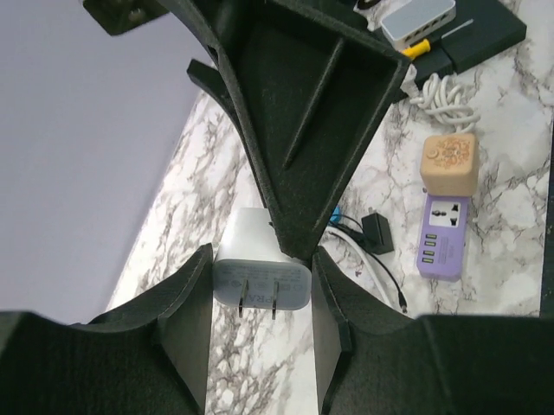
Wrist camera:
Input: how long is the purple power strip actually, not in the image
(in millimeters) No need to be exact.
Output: 106mm
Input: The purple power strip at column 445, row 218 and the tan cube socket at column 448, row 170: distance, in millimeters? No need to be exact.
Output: 71mm
